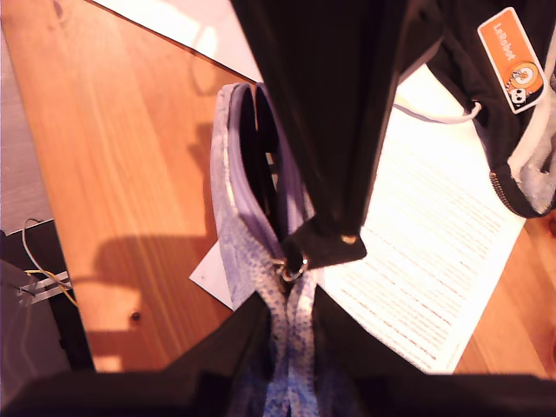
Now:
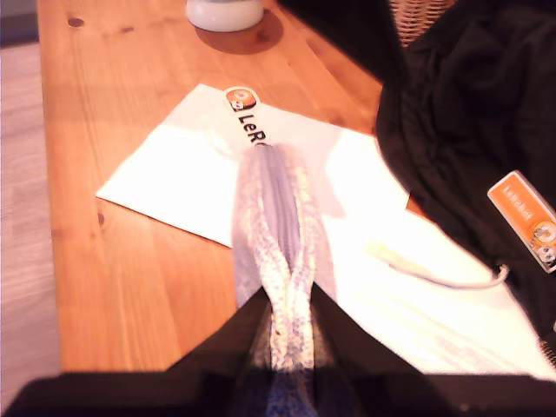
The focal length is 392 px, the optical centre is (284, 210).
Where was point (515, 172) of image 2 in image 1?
[509, 9]
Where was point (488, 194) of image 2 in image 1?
[478, 29]
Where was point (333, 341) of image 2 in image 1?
on the gripper
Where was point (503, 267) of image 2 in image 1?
[477, 104]
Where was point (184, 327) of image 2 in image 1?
[166, 136]
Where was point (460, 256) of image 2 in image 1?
[440, 91]
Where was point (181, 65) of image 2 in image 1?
out of view
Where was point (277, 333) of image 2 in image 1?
moved
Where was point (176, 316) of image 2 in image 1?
[157, 125]
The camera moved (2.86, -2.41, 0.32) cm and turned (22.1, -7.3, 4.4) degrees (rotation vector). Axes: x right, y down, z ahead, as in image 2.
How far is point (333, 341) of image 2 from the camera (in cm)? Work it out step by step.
Match in image 1: it moves with the camera, so can't triangulate
Depth ~ 9.0 cm
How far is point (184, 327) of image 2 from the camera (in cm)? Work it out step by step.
Match in image 1: (166, 136)
Lens distortion: small
Corrected for the turn = (166, 136) rotated by (-22.1, 7.3, -4.4) degrees = (219, 296)
Shift in x = 219 - 184 = 35 px
Pixels from centre = 219 - 284 = -65 px
Depth = (focal length * move right - pixels from centre * move ahead) / shift = (392 * 2.86 - (-65) * 0.32) / 35 = (1121.12 - (-20.8)) / 35 = 1141.92 / 35 = 32.6 cm
